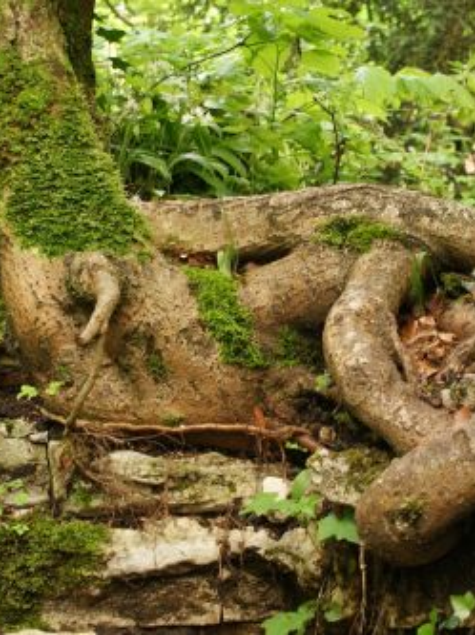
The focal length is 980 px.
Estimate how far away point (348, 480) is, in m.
4.090
